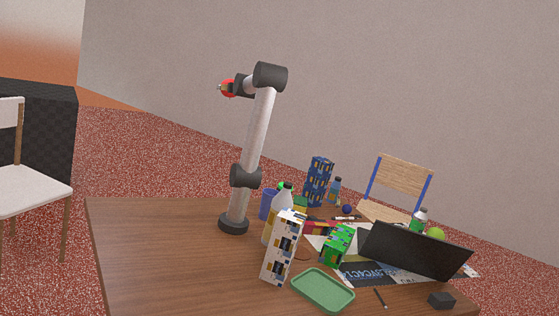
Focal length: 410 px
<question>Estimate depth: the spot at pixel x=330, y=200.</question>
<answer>5.9ft</answer>
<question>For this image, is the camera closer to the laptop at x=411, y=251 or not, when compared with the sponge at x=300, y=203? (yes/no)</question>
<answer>yes</answer>
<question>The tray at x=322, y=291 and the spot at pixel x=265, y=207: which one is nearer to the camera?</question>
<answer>the tray at x=322, y=291</answer>
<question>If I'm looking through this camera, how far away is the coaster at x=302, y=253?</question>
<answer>4.4ft</answer>
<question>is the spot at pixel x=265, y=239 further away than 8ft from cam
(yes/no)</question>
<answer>no</answer>
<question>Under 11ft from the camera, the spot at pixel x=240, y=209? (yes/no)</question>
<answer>yes</answer>
